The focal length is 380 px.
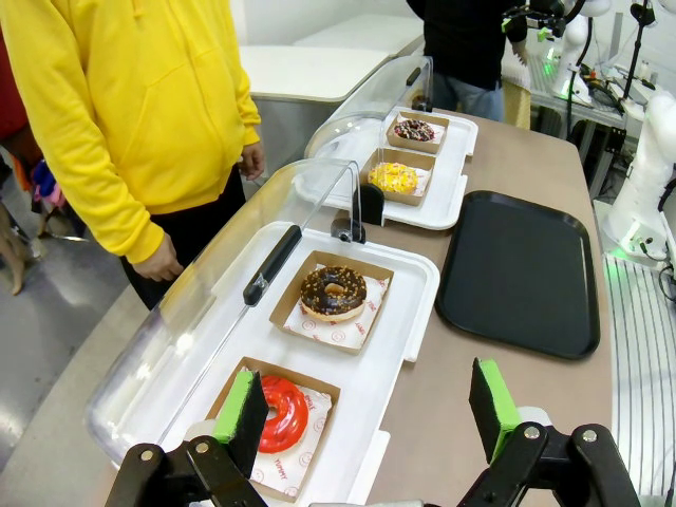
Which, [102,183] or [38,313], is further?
[38,313]

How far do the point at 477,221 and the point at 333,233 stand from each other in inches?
10.67

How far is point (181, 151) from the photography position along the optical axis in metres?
0.629

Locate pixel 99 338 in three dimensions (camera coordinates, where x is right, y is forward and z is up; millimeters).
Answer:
(-1110, 1524, -370)

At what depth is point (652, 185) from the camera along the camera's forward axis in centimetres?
65.4

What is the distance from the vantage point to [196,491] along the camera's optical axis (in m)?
0.090

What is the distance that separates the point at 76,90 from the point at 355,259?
50.1cm

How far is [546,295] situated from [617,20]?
215.3 centimetres

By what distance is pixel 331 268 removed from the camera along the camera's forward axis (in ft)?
1.826

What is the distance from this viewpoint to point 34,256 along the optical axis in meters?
1.944

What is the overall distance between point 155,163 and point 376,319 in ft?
1.500

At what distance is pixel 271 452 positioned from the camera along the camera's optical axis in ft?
1.238

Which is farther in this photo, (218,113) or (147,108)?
(218,113)

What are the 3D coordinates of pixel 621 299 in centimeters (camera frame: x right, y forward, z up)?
(61.9, 67.1, -8.8)

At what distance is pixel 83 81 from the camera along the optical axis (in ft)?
1.451

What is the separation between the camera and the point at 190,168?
0.670m

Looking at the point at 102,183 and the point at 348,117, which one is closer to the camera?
the point at 102,183
